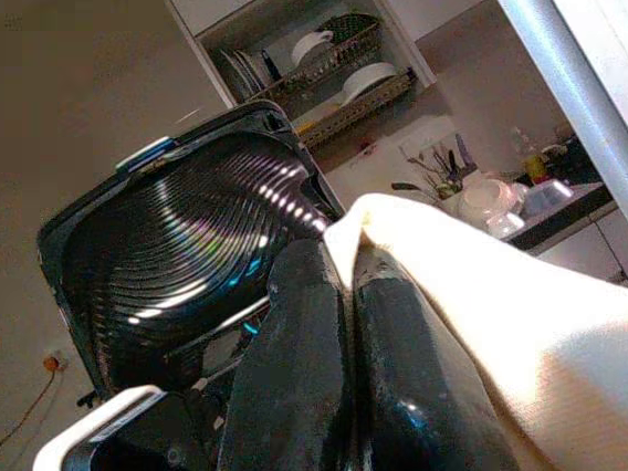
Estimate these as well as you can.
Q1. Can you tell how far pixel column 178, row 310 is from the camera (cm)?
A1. Roughly 69.3 cm

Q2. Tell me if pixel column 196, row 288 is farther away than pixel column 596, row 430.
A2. Yes

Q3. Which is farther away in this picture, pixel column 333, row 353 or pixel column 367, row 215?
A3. Pixel column 367, row 215

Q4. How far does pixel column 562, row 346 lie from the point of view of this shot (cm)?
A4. Roughly 7.2 cm

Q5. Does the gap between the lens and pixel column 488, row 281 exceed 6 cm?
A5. Yes

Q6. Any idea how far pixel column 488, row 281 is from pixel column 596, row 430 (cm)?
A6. Roughly 2.7 cm

